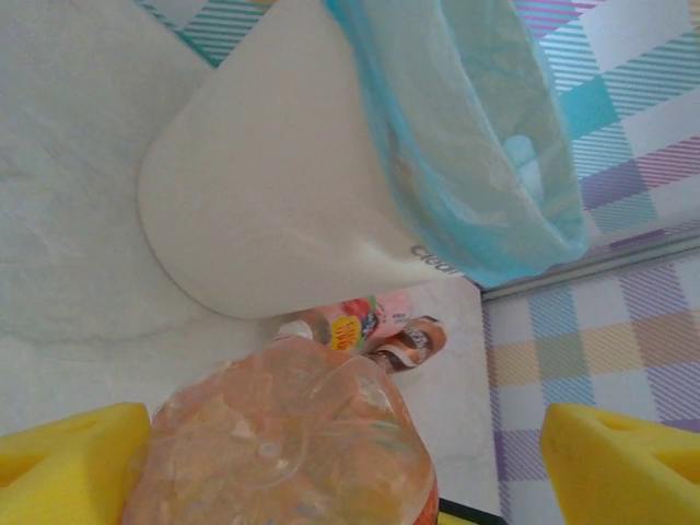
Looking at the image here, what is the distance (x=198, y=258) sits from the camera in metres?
0.343

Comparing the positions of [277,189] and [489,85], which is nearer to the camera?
[277,189]

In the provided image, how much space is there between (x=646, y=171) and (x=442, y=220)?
59.7 cm

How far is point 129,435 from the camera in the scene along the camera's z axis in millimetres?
84

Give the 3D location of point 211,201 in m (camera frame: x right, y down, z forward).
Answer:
(-0.093, -0.044, 0.303)

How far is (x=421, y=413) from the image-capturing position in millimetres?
616

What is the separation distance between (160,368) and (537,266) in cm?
29.3

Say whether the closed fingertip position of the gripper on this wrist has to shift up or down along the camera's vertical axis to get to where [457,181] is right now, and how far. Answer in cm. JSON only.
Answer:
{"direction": "up", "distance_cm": 7.3}

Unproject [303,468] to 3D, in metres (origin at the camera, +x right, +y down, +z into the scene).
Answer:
(-0.008, 0.042, 0.088)

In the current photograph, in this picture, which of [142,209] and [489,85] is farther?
[489,85]

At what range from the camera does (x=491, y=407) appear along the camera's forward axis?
34.42 inches

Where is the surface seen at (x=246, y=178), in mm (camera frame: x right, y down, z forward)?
(-62, -54, 274)

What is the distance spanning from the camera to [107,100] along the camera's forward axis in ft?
1.253

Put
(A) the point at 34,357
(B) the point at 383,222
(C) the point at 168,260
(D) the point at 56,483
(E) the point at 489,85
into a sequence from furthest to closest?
(E) the point at 489,85, (C) the point at 168,260, (A) the point at 34,357, (B) the point at 383,222, (D) the point at 56,483

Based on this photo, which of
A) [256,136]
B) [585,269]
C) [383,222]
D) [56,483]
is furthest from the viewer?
[585,269]

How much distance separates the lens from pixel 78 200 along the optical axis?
0.337 meters

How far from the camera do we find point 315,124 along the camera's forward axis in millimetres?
227

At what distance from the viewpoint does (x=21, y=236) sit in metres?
0.300

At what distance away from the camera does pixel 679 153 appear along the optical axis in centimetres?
60.2

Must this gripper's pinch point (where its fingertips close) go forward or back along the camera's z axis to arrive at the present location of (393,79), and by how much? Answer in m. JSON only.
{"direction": "forward", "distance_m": 0.095}

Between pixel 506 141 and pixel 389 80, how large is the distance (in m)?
0.258

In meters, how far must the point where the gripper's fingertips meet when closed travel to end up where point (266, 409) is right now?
0.019

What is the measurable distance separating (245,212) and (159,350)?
0.150 metres

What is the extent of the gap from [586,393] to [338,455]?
83.8 centimetres

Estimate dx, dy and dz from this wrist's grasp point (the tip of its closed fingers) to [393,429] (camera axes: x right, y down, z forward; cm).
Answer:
(1.0, 0.2, 0.4)

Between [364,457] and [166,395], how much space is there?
11.95 inches

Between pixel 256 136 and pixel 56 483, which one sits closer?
pixel 56 483
